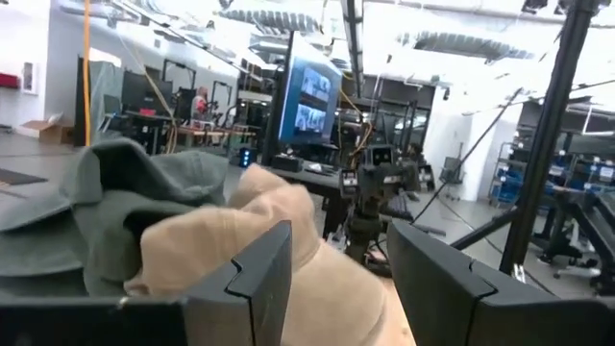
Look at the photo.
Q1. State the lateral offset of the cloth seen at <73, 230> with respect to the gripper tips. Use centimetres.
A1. Left: 21.3 cm

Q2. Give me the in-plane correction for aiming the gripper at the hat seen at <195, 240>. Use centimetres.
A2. Left: 9.2 cm and down: 6.3 cm

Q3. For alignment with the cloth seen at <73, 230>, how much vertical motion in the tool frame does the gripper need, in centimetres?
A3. Down: 7.8 cm

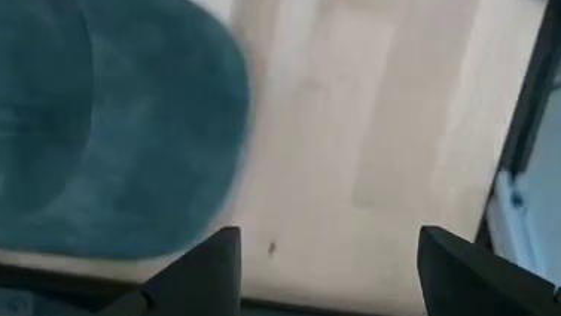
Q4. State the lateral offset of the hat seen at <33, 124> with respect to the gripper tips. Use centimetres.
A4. Left: 12.0 cm

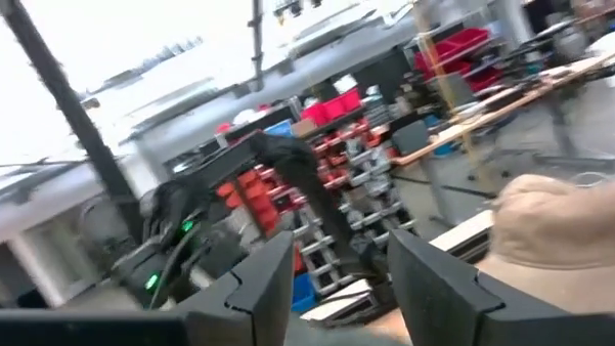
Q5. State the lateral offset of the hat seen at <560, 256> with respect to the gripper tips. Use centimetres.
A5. Right: 19.6 cm

